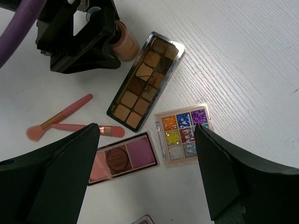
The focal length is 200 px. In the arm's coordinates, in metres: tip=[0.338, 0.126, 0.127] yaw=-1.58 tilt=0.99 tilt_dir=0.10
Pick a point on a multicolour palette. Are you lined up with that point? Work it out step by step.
Multicolour palette: at (184, 134)
Where the gripper would land if lowered straight down: (164, 127)
Error right in the image ≈ 0.025 m
Error up in the image ≈ -0.009 m
Image right, in the arm's axes = (cos(yaw), sin(yaw)) = (cos(-1.58), sin(-1.58)) = (-0.009, -1.000)
Image up, in the arm's axes = (-sin(yaw), cos(yaw)) = (1.000, -0.009)
Move = error right × image right + error up × image up = 0.025 × (-0.009, -1.000) + (-0.009) × (1.000, -0.009) = (-0.009, -0.025) m
Goal = tip + move = (0.338, 0.126) + (-0.009, -0.025) = (0.329, 0.101) m
Length of the move = √((-0.009)² + (-0.025)²) = 0.027 m
Lined up (within 0.02 m)? 0.027 ≥ 0.02, so no
